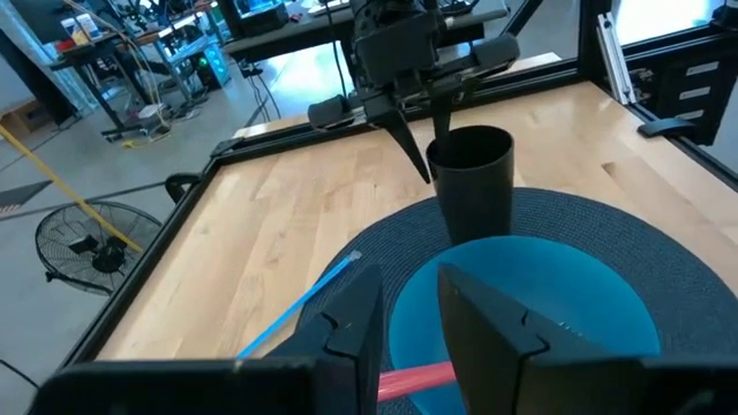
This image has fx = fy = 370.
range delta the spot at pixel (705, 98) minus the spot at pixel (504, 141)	31 cm.
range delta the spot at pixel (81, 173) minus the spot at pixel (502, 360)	361 cm.
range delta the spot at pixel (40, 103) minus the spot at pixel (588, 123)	458 cm.
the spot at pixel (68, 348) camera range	178 cm.
